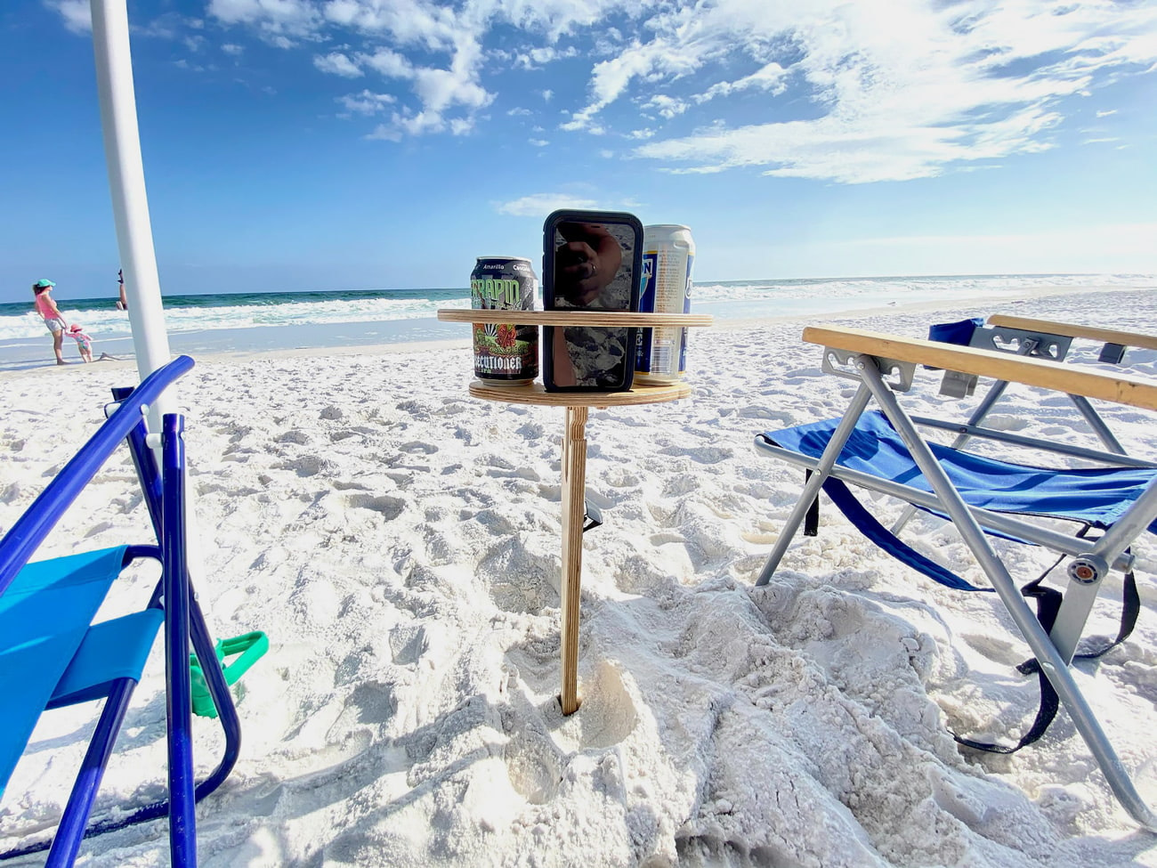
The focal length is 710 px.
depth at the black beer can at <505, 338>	26.1 inches
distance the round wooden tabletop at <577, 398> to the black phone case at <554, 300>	3.6 inches
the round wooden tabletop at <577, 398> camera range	25.4 inches
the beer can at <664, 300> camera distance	26.8 inches
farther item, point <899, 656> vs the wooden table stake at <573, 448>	Point <899, 656>
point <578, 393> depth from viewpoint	25.9 inches
